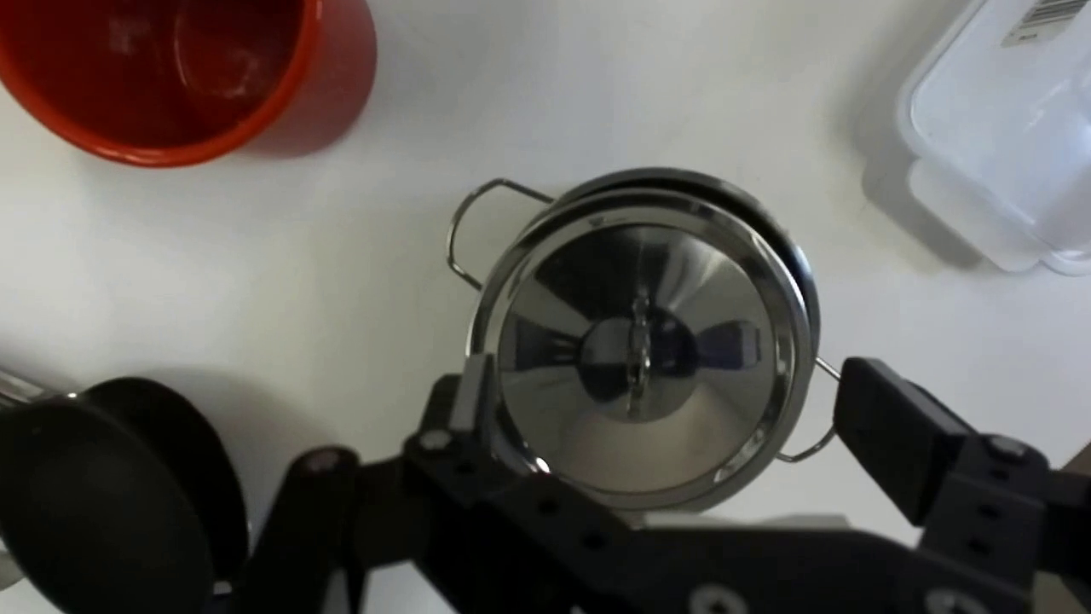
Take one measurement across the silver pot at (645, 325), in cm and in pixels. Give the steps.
Real size ≈ 9.8 cm
Edges: (613, 174), (682, 508)
Size in the image = √((682 - 613)² + (508 - 174)²) = 341 px
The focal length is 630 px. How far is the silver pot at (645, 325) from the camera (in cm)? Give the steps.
Depth = focal length · real size / size in the image = 630 · 9.8 / 341 = 18.1 cm
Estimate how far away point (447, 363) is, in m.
0.260
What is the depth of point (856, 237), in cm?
24.7
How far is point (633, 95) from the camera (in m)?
0.242
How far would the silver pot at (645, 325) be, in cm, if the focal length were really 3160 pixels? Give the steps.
Depth = focal length · real size / size in the image = 3160 · 9.8 / 341 = 90.8 cm
